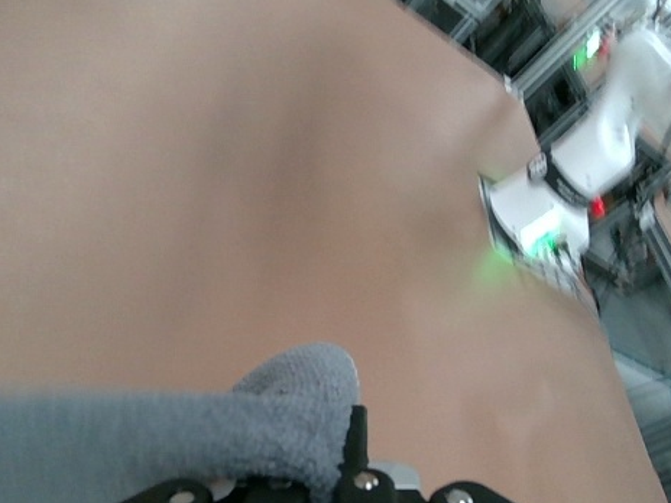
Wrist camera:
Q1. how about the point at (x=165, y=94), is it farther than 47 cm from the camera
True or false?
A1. True.

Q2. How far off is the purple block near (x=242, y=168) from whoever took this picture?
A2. I'd need a view that shows the purple block, and this one doesn't.

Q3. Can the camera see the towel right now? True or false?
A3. True.

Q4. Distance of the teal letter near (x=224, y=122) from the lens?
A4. This image doesn't seem to have a teal letter in it.

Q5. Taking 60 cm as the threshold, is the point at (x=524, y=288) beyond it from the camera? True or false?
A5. True.

